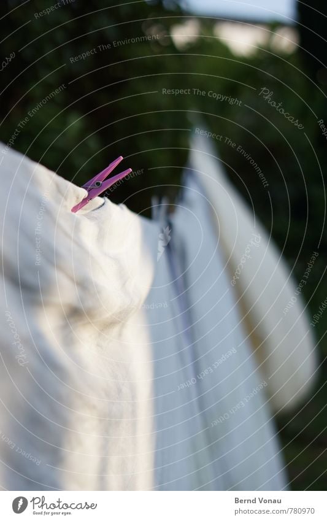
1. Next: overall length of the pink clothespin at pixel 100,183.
7.0 cm
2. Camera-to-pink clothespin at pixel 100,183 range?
97.4 cm
